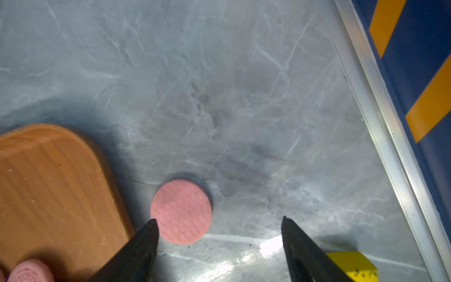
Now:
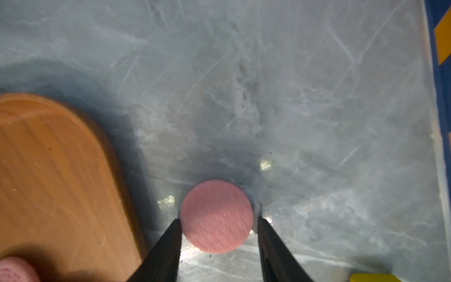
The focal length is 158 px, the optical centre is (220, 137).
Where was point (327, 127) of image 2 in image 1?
[270, 123]
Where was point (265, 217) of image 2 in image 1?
[231, 207]
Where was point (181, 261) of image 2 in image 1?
[163, 254]
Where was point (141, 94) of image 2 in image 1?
[119, 116]
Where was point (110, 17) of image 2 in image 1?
[92, 63]
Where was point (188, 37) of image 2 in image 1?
[150, 68]
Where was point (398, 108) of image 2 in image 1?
[328, 100]
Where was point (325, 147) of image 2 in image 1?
[272, 140]
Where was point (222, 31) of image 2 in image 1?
[175, 61]
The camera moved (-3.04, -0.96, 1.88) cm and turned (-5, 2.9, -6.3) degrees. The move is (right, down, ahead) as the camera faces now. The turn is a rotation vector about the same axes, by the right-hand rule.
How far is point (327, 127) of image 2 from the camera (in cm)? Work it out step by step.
Same point in image 1: (270, 123)
Lens distortion: small
Without the rotation = (270, 123) rotated by (5, -2.9, 6.3) degrees = (264, 114)
Shift in x = 264 - 327 = -63 px
Pixels from centre = 264 - 220 = 44 px
Depth = (focal length * move right - pixels from centre * move ahead) / shift = (158 * (-3.04) - 44 * 1.88) / (-63) = (-480.32 - 82.72) / (-63) = -563.04 / (-63) = 8.9 cm
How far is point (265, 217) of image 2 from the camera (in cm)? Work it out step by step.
Same point in image 1: (231, 207)
Lens distortion: small, but non-square pixels can throw off triangulation
Estimated depth: about 9.8 cm
